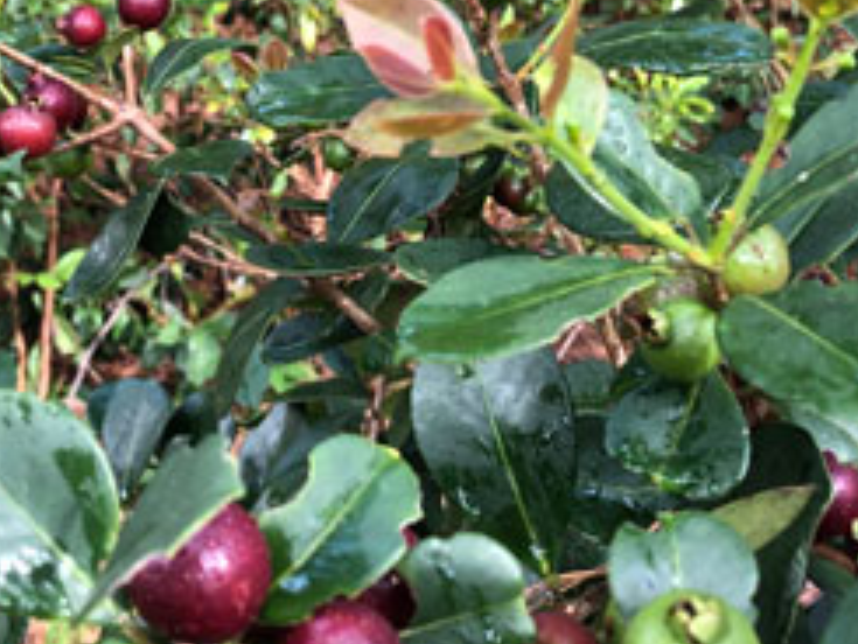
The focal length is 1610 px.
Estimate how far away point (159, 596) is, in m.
0.301
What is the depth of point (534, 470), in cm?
39.2
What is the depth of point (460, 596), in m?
0.330
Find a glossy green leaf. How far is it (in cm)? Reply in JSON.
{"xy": [516, 302], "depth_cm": 34.0}
